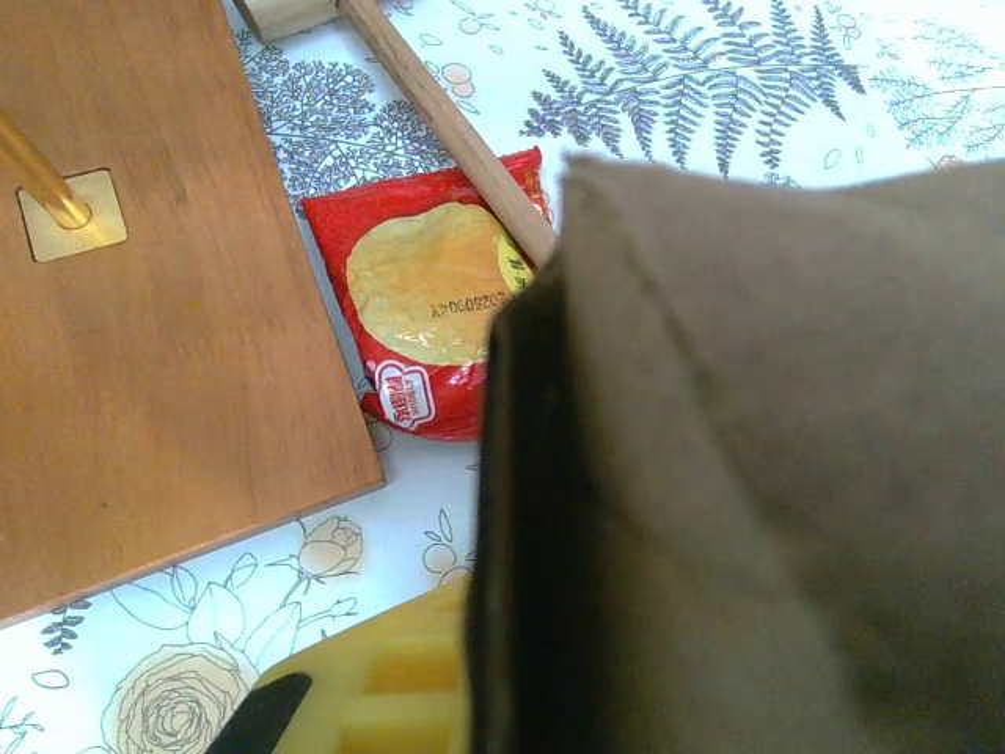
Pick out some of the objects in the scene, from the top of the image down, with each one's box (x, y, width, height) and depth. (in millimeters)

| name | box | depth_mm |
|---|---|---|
| brown wooden board | [0, 0, 383, 624] | 169 |
| wooden mallet | [236, 0, 320, 267] | 195 |
| brass rod | [0, 110, 91, 119] | 175 |
| red snack packet | [303, 148, 247, 293] | 185 |

